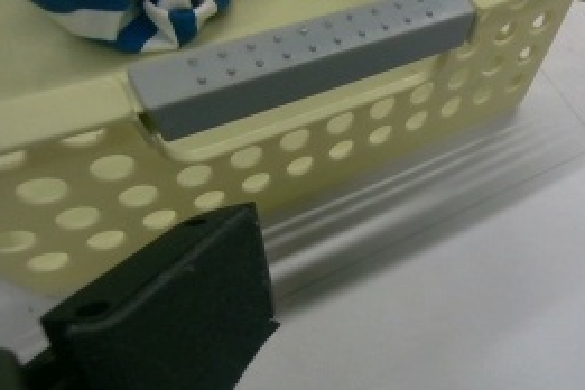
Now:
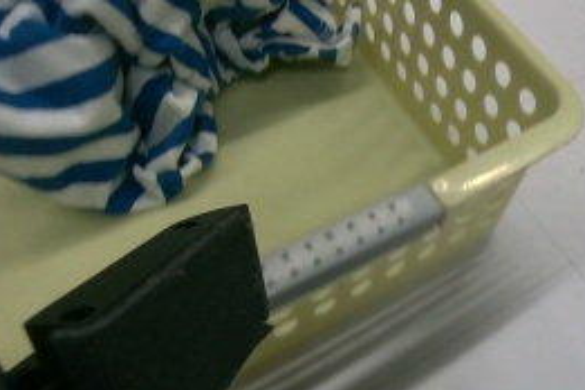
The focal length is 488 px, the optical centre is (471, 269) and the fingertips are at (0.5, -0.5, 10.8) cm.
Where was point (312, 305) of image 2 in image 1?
[328, 141]
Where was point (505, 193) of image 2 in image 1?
[537, 49]
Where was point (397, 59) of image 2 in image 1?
out of view
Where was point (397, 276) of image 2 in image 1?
[418, 131]
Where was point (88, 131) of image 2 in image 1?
out of view
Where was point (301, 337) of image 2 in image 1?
[318, 184]
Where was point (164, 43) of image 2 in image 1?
out of view
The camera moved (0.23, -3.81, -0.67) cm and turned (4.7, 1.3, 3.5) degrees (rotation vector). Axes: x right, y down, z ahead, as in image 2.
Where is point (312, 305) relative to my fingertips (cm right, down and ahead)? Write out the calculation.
Same point in image 1: (328, 141)
Lens distortion: small
Corrected for the turn = (328, 141) rotated by (-4.7, -1.3, -3.5) degrees = (312, 191)
Disparity in y = 191 - 305 = -114 px
Pixels from centre = 191 - 269 = -78 px
Depth = (focal length × move down - pixels from centre × move ahead) / disparity = (488 × (-3.81) - (-78) × (-0.67)) / (-114) = (-1859.28 - 52.26) / (-114) = -1911.54 / (-114) = 16.8 cm
Right of the camera = (x - centre x) × depth / focal length = (312 - 471) × 16.8 / 488 = -5.5 cm
Down from the camera = (y - centre y) × depth / focal length = (305 - 269) × 16.8 / 488 = 1.2 cm
Offset = (right, down, depth) - fingertips = (-5.5, 1.2, 16.8) - (0.5, -0.5, 10.8) = (-6.0, 1.7, 6.0) cm
Between the fingers? no
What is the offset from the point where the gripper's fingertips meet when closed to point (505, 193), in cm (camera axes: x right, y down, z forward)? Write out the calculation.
Same point in image 1: (537, 49)
Lens distortion: small
Corrected for the turn = (537, 49) rotated by (-4.7, -1.3, -3.5) degrees = (512, 93)
Disparity in y = 93 - 193 = -100 px
Pixels from centre = 93 - 269 = -176 px
Depth = (focal length × move down - pixels from centre × move ahead) / disparity = (488 × (-3.81) - (-176) × (-0.67)) / (-100) = (-1859.28 - 117.92) / (-100) = -1977.2 / (-100) = 19.8 cm
Right of the camera = (x - centre x) × depth / focal length = (505 - 471) × 19.8 / 488 = 1.4 cm
Down from the camera = (y - centre y) × depth / focal length = (193 - 269) × 19.8 / 488 = -3.1 cm
Offset = (right, down, depth) - fingertips = (1.4, -3.1, 19.8) - (0.5, -0.5, 10.8) = (0.9, -2.6, 9.0) cm
Between the fingers? no
